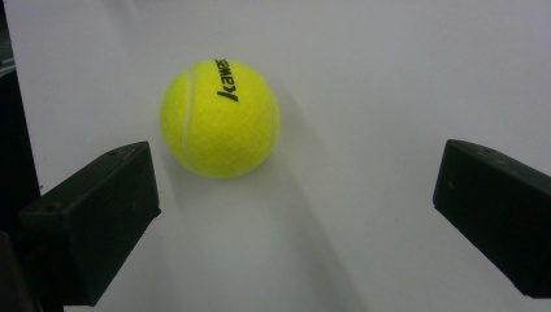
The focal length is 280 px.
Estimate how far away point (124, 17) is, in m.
0.251
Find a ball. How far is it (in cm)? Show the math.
Location: (218, 107)
Opposite edges: (188, 70), (253, 168)
Size in the image = √((253 - 188)² + (168 - 70)²) = 118 px
Real size ≈ 6.2 cm
Depth = focal length × real size / size in the image = 280 × 6.2 / 118 = 14.7 cm
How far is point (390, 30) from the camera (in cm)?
24.5
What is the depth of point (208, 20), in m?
0.249
